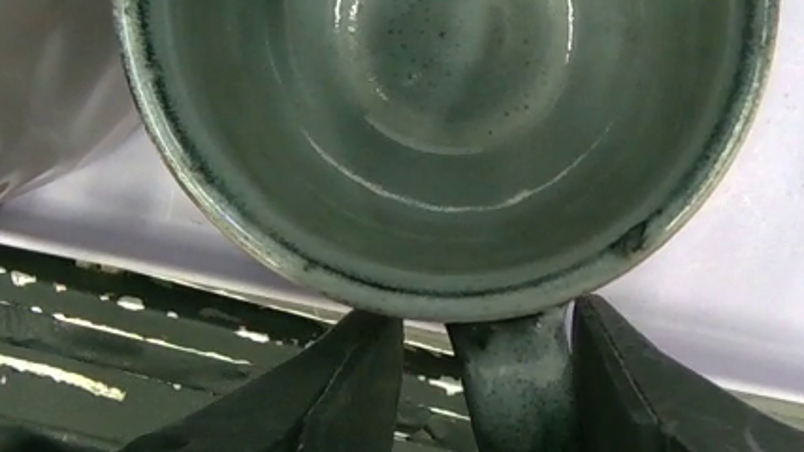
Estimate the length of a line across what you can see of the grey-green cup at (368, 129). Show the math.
True size ≈ 7.5 cm
Edges: (149, 129), (744, 129)
Apparent size = 744 − 149 = 595 px
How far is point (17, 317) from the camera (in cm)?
18.3
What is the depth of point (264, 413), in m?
0.084
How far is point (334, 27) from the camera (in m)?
0.117
